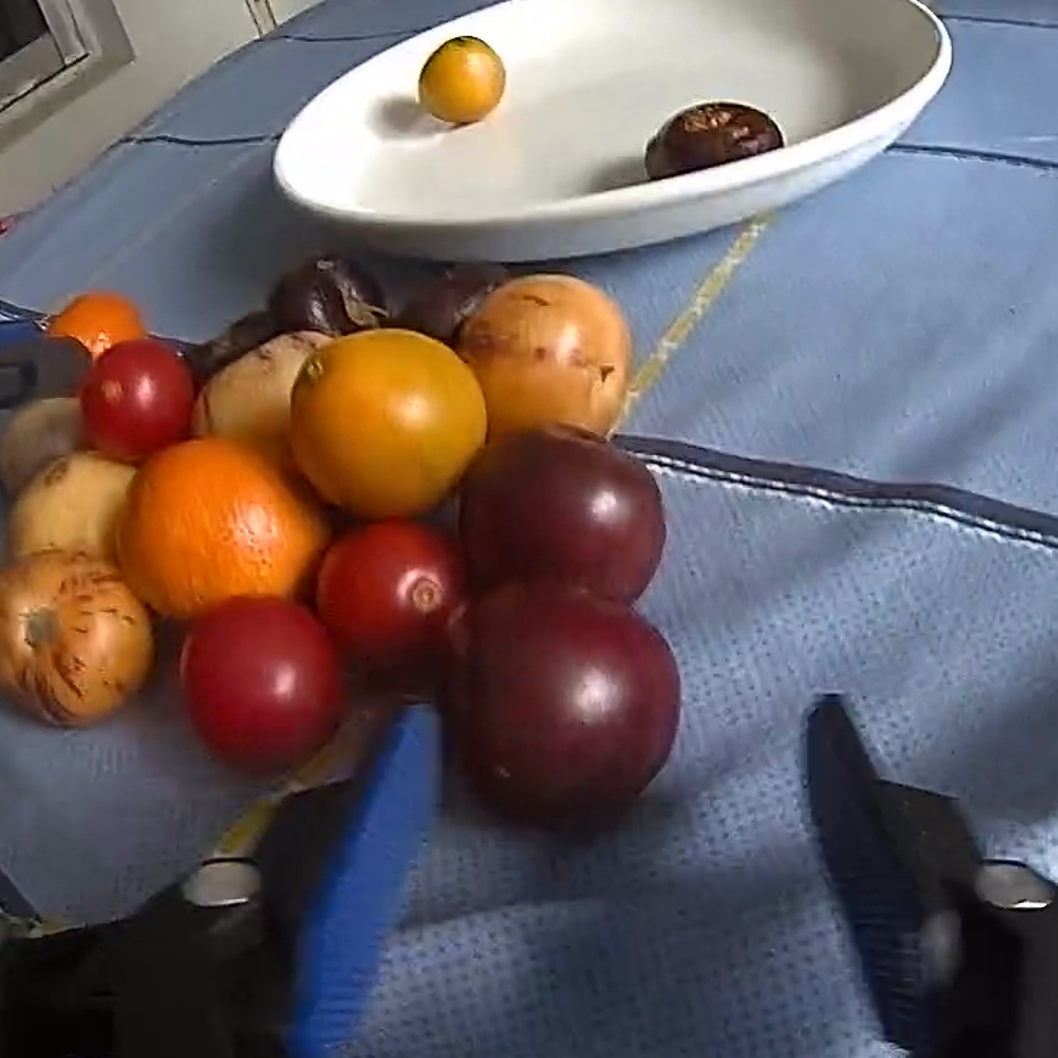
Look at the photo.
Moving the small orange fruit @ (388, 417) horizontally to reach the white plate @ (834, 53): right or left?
Right
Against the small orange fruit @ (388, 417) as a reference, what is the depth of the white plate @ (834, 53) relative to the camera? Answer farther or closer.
Farther
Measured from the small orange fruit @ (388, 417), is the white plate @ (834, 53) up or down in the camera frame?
Up
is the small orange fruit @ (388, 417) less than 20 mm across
No
